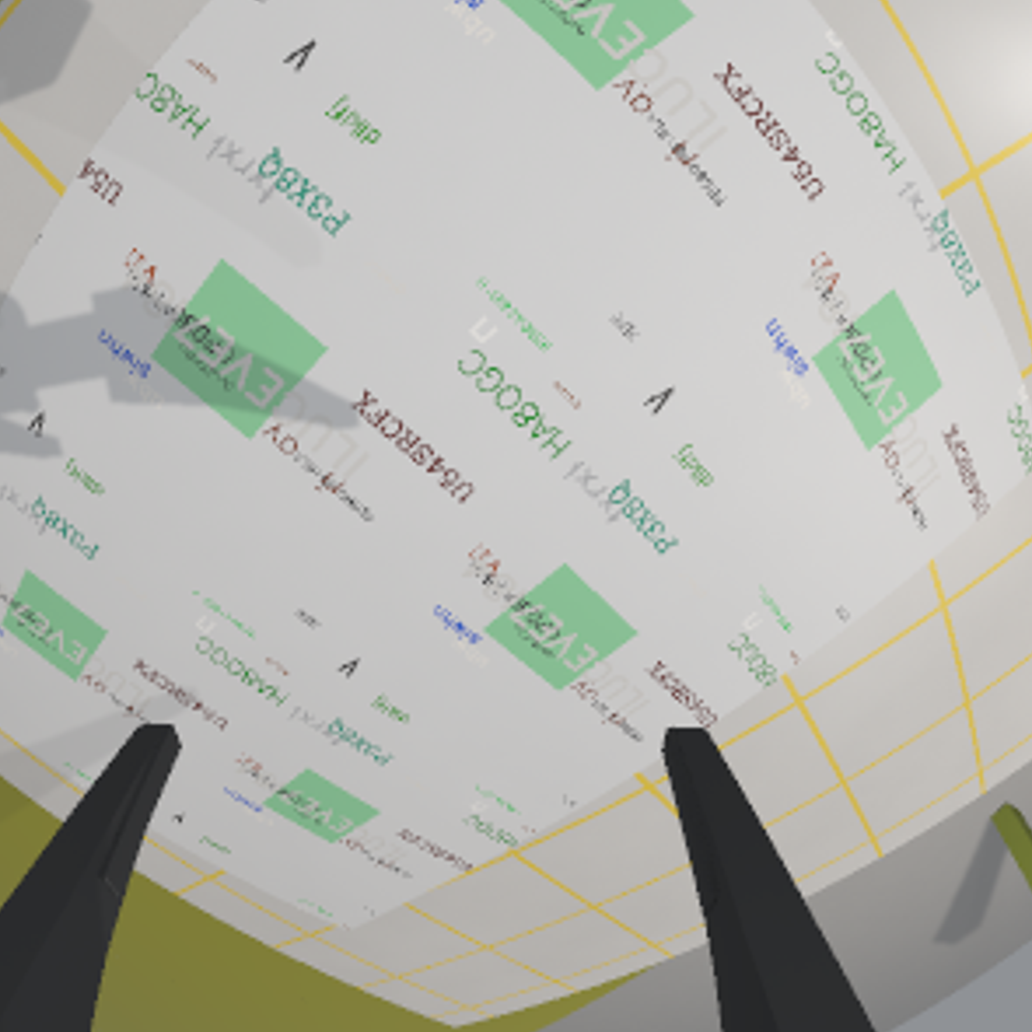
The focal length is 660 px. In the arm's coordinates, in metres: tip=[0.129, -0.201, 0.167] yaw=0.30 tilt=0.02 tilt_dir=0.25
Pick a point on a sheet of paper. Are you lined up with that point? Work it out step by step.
Sheet of paper: pixel (456, 393)
Spot straight below the gripper: (432, 508)
Offset right in the picture ≈ 0.006 m
Offset up in the picture ≈ 0.025 m
Picture right, in the arm's axes = (cos(yaw), sin(yaw)) = (cos(0.30), sin(0.30)) = (0.955, 0.296)
Picture up, in the arm's axes = (-sin(yaw), cos(yaw)) = (-0.296, 0.955)
Move = offset right * picture right + offset up * picture up = 0.006 * (0.955, 0.296) + 0.025 * (-0.296, 0.955) = (-0.002, 0.026) m
New position = tip + move = (0.129, -0.201) + (-0.002, 0.026) = (0.127, -0.175) m
Length of the move = sqrt((-0.002)^2 + 0.026^2) = 0.026 m
Lined up (within 0.02 m)? 0.026 >= 0.02, so no
